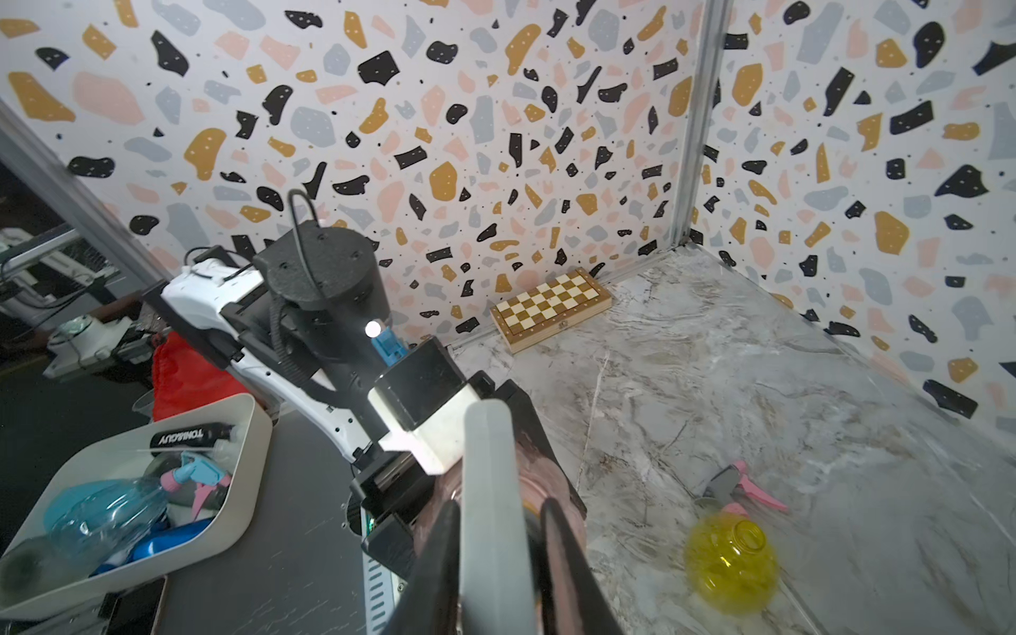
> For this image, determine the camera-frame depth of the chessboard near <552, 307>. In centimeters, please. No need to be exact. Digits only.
77
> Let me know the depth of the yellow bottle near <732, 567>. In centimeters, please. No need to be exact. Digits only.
36
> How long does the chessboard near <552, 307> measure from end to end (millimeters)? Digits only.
239
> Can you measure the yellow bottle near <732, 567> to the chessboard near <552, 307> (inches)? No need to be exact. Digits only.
19
